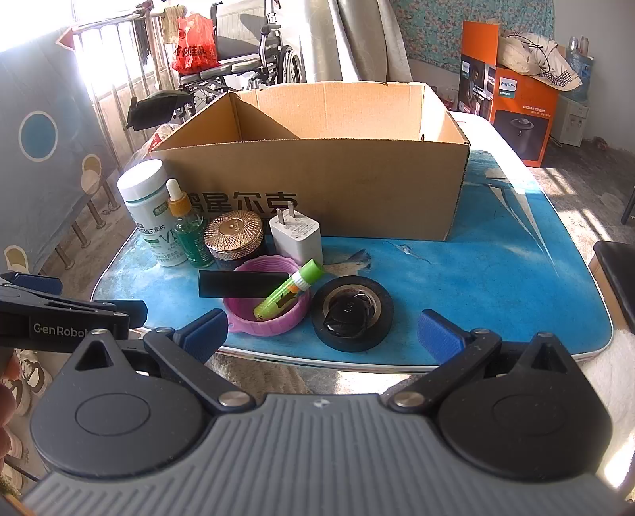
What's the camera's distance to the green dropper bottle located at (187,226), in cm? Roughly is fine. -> Around 27cm.
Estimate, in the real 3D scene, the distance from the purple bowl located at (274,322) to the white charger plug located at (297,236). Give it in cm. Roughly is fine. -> It's about 8cm.
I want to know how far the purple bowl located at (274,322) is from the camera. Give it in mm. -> Close to 224mm.
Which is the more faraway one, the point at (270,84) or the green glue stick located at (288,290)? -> The point at (270,84) is farther.
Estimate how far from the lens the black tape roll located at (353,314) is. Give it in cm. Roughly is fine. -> I'd estimate 23cm.
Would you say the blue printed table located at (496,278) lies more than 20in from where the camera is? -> no
